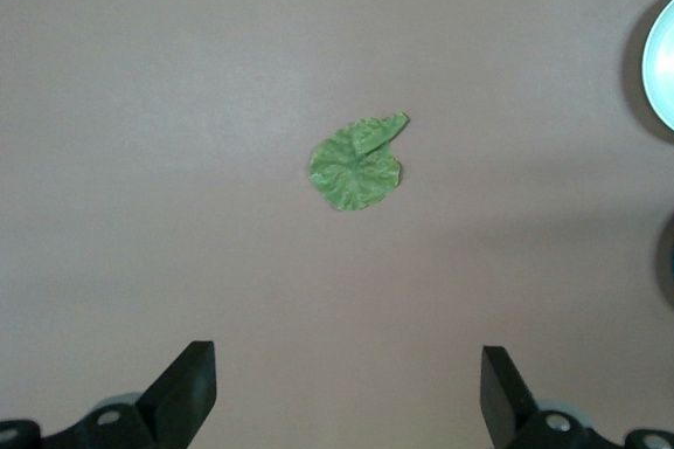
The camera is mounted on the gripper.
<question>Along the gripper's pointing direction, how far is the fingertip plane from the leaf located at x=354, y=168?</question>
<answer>Approximately 42.7 cm</answer>
